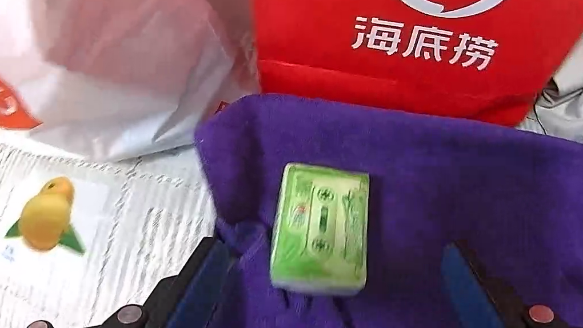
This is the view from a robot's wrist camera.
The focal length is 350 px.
If the camera swivels sideways, in which direction, left or right, is the white plastic bag at 78,36 lost before it is ever centred?
(A) right
(B) left
Answer: A
Right or left: which direction should I push the white plastic bag at 78,36 to close its gap with the photo's centre line?
(A) right
(B) left
Answer: A
